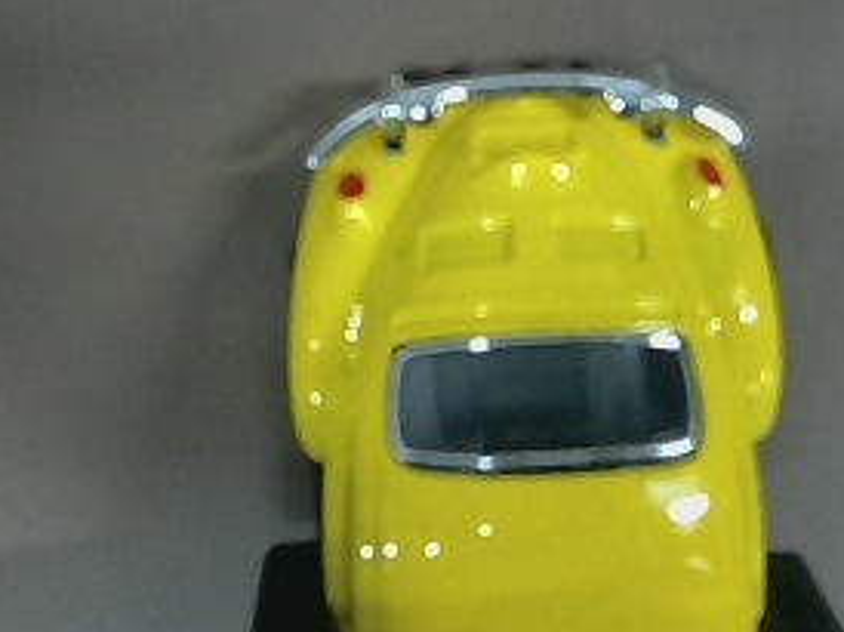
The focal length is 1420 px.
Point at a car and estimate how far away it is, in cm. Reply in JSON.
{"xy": [537, 460], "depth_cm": 12.8}
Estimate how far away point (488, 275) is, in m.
0.133
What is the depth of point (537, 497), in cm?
12.6
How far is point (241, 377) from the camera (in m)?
0.154
